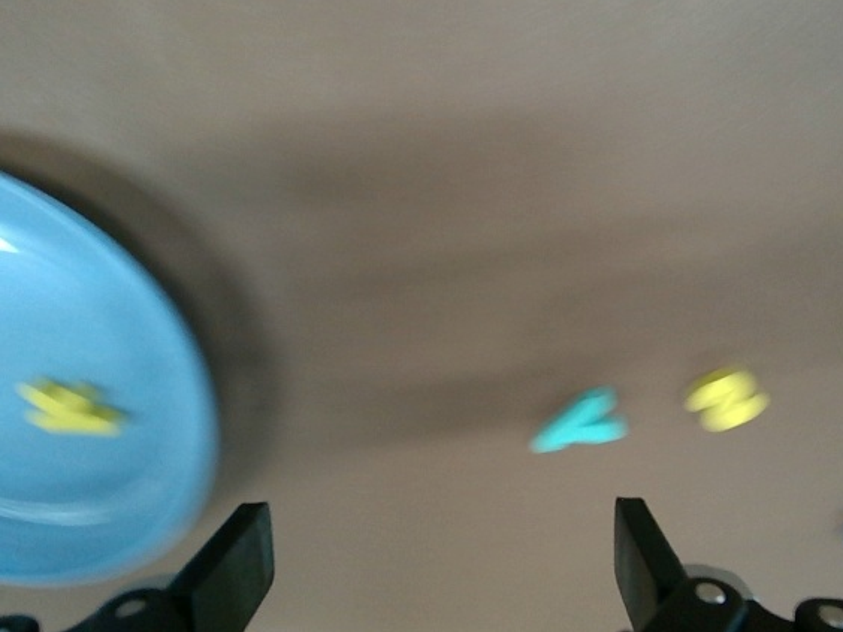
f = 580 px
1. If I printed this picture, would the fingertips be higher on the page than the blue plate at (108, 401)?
No.
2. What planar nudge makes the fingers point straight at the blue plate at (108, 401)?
152 mm to the left; 8 mm up.
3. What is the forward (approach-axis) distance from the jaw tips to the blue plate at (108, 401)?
84 mm.
